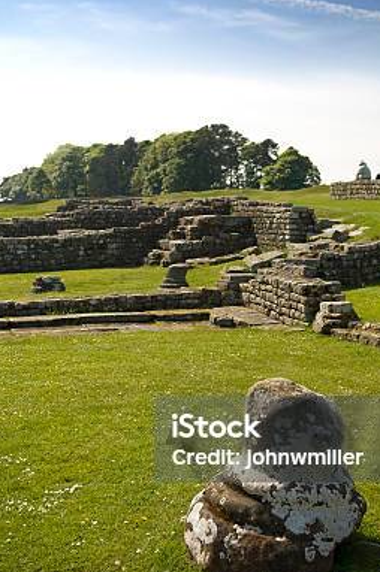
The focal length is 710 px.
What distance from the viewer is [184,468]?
1018 cm

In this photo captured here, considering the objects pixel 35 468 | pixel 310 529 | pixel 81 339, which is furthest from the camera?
pixel 81 339

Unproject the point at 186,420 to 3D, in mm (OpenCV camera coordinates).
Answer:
(-61, 2338, 12337)

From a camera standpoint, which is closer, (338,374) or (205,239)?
(338,374)

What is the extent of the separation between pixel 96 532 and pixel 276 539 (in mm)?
2359

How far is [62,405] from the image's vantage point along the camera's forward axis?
1316cm

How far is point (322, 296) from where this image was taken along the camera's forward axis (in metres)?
20.3

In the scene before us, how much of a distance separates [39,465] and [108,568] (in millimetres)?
3038

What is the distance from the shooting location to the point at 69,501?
9.13 metres

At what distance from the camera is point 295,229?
33.1 metres

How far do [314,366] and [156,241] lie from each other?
86.9 feet

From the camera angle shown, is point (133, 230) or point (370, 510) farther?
point (133, 230)

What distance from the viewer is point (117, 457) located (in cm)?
1041

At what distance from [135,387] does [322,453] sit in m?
7.43

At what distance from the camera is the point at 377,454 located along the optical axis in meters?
10.2

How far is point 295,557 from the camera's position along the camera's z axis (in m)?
7.00

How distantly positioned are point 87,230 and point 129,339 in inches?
935

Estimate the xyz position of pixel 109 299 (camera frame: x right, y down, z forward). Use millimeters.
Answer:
(-2755, 467, 24687)

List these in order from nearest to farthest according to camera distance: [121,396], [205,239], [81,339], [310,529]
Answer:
[310,529] → [121,396] → [81,339] → [205,239]

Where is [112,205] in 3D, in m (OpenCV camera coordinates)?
(-6.40, -6.73, 59.57)

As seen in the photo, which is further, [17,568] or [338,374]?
[338,374]

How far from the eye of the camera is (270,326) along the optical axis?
20594 millimetres

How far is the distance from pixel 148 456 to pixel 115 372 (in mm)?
5208
